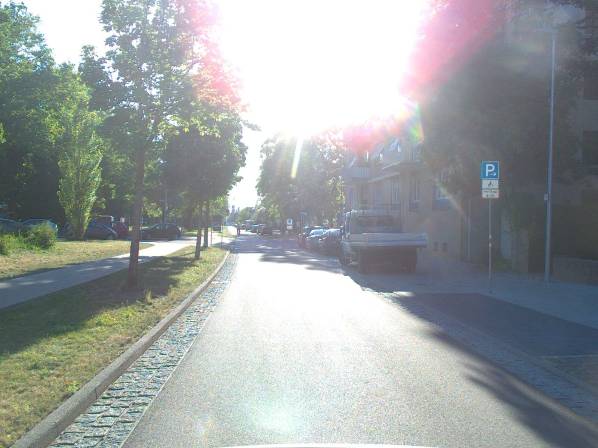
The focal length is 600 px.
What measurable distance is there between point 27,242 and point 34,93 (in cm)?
3214

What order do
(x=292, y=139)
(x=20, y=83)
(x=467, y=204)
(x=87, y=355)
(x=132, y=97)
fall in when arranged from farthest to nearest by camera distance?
(x=292, y=139), (x=20, y=83), (x=467, y=204), (x=132, y=97), (x=87, y=355)

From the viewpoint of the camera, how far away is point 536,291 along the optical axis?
1491cm

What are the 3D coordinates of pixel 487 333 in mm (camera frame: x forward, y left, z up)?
(9090, -2853, -1577)

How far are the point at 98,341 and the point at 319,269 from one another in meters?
14.6

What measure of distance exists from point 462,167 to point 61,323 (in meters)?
17.9

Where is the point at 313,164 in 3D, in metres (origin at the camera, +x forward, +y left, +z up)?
(76.34, -1.77, 7.18)

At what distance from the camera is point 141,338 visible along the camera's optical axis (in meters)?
7.55

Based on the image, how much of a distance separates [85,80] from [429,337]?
8.38m

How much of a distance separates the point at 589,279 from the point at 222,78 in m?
11.4

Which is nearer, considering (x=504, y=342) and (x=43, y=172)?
(x=504, y=342)

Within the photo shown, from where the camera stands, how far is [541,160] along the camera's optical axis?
22.3 m

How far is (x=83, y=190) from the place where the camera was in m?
35.3

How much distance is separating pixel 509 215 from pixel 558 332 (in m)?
13.7

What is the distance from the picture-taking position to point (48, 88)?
52481 millimetres

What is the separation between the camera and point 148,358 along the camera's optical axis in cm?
686

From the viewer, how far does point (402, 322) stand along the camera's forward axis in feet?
32.0

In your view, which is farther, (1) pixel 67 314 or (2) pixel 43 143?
(2) pixel 43 143

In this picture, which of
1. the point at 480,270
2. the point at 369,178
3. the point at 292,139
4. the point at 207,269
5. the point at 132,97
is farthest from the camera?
the point at 292,139

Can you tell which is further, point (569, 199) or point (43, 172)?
point (43, 172)

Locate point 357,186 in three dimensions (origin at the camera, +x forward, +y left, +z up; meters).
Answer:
(47.75, -4.66, 2.82)

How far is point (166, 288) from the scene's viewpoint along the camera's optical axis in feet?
43.0

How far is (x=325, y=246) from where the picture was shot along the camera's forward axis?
108 ft
